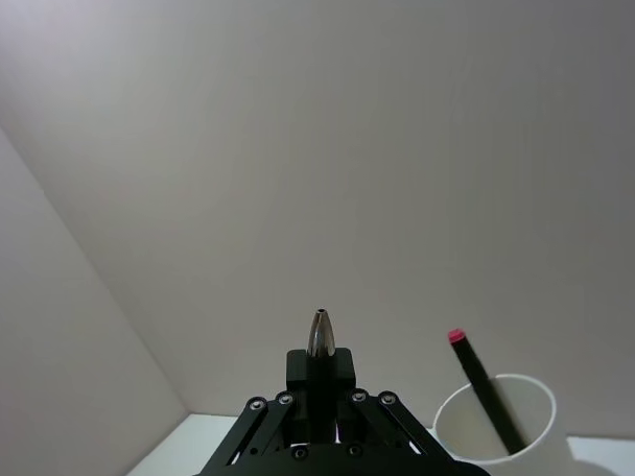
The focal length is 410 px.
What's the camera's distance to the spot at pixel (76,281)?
0.764 m.

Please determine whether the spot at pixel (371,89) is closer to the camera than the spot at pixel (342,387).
No.

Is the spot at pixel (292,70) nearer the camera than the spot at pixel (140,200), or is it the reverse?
The spot at pixel (292,70).

